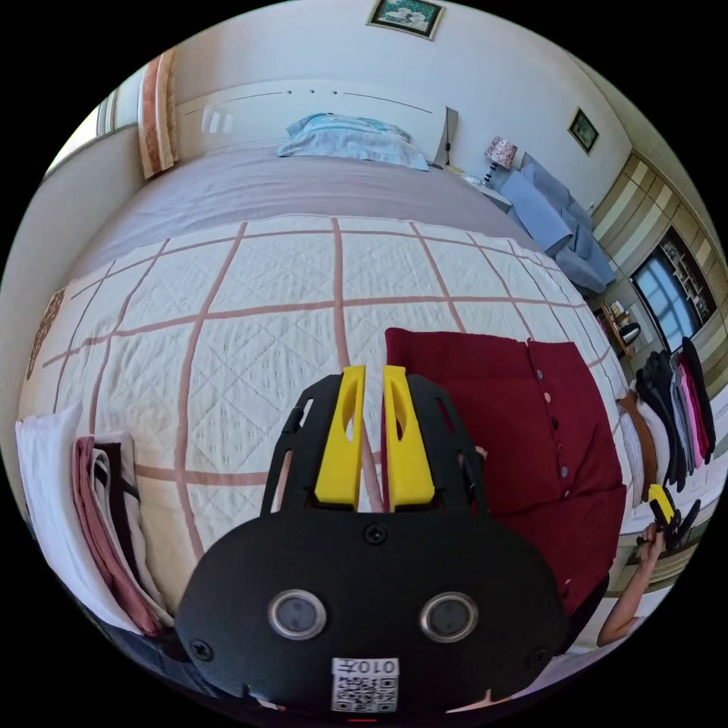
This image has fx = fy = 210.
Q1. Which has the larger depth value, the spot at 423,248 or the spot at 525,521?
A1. spot at 423,248

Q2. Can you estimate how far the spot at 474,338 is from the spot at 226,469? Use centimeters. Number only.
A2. 37.7

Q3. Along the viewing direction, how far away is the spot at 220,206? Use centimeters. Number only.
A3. 39.1

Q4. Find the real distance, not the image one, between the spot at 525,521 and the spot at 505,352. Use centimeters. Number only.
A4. 26.6

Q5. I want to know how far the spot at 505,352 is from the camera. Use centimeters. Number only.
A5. 31.9

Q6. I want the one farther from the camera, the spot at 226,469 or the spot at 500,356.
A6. spot at 500,356

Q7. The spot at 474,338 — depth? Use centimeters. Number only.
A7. 31.5

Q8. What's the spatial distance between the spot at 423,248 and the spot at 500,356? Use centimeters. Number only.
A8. 28.5

